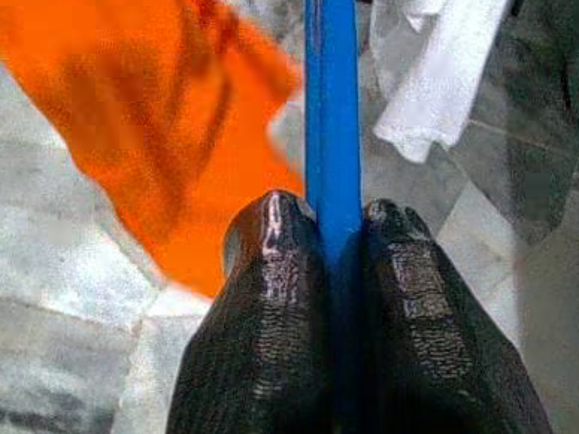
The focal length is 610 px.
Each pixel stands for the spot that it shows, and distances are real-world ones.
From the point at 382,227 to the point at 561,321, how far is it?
0.953 meters

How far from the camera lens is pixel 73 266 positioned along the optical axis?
884 mm

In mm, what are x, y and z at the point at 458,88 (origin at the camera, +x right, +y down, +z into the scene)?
(218, -165, 778)

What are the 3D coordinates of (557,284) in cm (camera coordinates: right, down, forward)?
(42.9, 10.7, 96.7)

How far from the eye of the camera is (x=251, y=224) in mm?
83

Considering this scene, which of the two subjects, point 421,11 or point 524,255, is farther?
point 524,255

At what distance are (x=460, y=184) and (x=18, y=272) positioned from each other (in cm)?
72.6

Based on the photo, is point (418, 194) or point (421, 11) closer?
point (421, 11)

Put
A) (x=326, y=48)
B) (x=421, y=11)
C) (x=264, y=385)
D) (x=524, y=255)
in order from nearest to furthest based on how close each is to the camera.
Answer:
(x=264, y=385), (x=326, y=48), (x=421, y=11), (x=524, y=255)

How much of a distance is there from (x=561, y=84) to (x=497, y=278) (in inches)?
19.28

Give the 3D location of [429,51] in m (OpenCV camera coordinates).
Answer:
(0.178, -0.211, 0.769)

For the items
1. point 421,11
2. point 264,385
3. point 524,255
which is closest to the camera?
point 264,385

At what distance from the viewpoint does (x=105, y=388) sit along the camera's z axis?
2.639 feet

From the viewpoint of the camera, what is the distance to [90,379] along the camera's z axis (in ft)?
2.648

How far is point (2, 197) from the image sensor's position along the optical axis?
0.928 m

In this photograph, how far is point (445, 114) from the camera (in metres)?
0.812

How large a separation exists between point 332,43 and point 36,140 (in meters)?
0.995

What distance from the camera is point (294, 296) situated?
6.7 centimetres

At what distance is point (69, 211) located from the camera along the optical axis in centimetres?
92.9

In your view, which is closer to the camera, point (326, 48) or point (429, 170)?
point (326, 48)

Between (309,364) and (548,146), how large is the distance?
1.177 metres

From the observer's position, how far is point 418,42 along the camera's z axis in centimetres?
77.9

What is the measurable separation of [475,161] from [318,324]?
1080 millimetres
